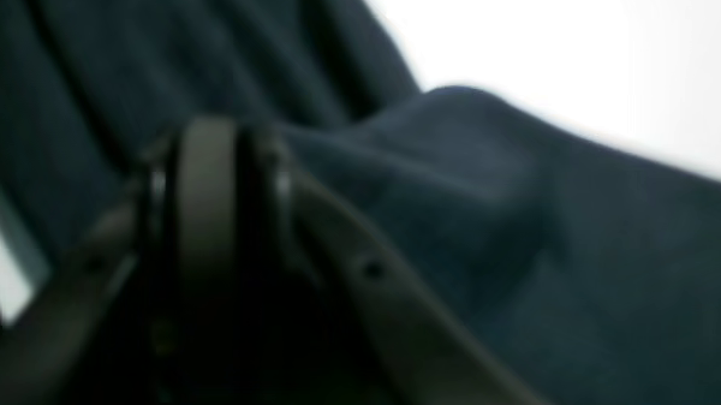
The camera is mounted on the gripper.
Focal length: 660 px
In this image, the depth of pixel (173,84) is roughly 237 millimetres.
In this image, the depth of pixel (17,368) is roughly 61 millimetres.
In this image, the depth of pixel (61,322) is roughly 69 millimetres.
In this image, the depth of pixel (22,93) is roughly 221 millimetres.
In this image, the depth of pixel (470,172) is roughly 243 millimetres.
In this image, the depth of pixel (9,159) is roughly 210 millimetres.
